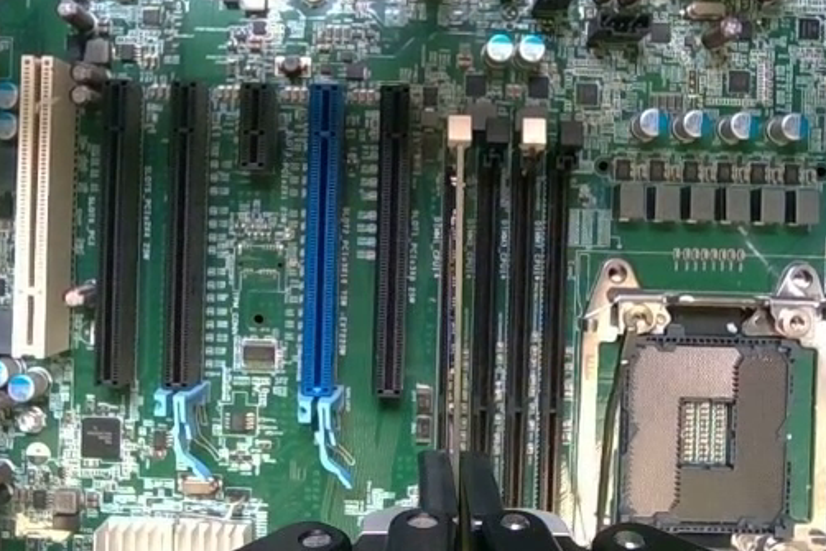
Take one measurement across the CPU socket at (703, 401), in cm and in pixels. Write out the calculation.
Physical size: about 7.2 cm
Edge pixels: (701, 534), (705, 294)
Size in pixels = sqrt((705 - 701)^2 + (534 - 294)^2) = 240 px
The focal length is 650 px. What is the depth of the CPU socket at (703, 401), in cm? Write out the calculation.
Distance = focal length * physical size / size in pixels = 650 * 7.2 / 240 = 19.5 cm
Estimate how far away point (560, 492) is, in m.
0.19
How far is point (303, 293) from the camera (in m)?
0.19
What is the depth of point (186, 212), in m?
0.19
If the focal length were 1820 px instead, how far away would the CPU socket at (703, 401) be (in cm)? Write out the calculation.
Distance = focal length * physical size / size in pixels = 1820 * 7.2 / 240 = 54.6 cm
